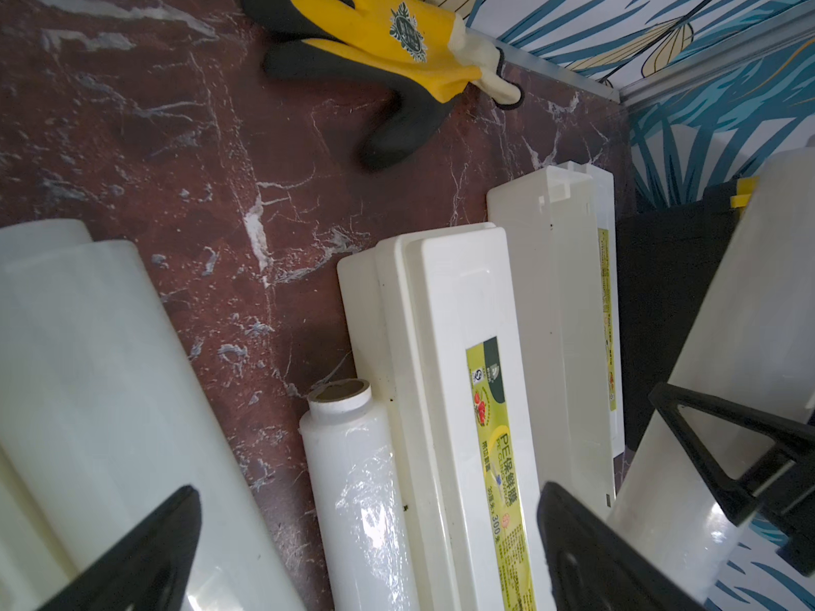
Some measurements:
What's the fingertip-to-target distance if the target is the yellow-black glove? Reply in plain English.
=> Straight-line range from the fingertips to the yellow-black glove: 28.7 cm.
